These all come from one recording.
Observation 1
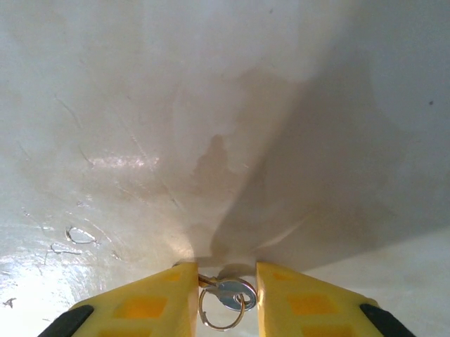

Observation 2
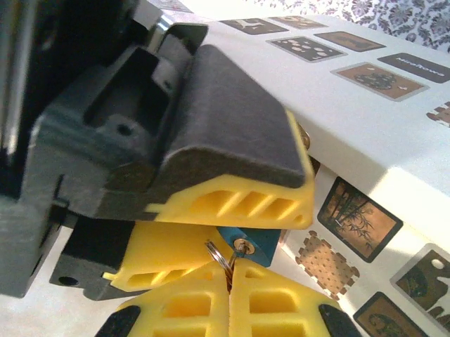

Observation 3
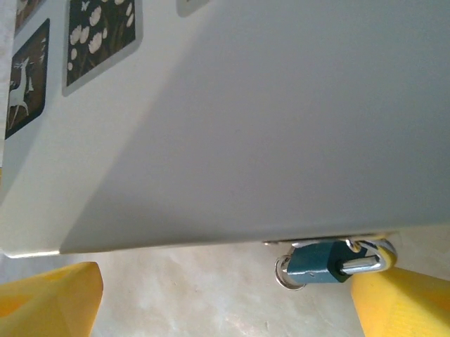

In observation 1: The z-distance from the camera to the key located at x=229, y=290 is 9.3 centimetres.
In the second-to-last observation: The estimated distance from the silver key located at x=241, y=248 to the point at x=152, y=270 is 3.3 centimetres.
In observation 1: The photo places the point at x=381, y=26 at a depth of 5.5 centimetres.
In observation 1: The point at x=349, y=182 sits 7.2 centimetres from the camera.
